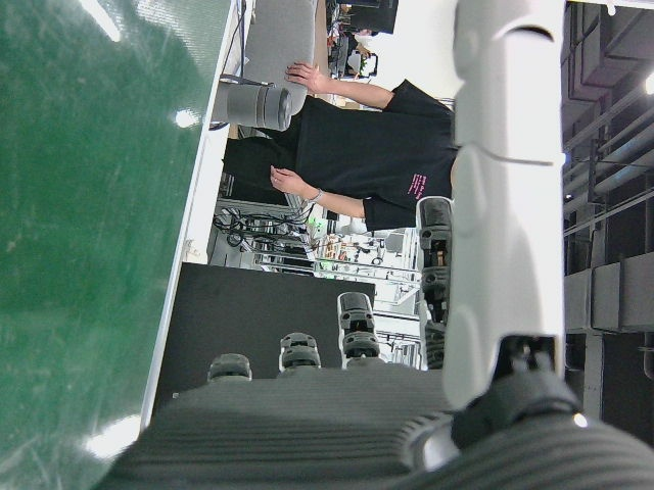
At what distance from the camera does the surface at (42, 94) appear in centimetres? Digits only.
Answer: 12.6
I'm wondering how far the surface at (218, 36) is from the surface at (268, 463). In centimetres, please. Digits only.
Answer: 28.0
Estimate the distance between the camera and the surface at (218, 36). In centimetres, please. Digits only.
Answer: 29.1
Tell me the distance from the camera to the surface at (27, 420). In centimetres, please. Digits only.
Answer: 14.4
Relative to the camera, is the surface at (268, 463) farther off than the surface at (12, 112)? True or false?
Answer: False.
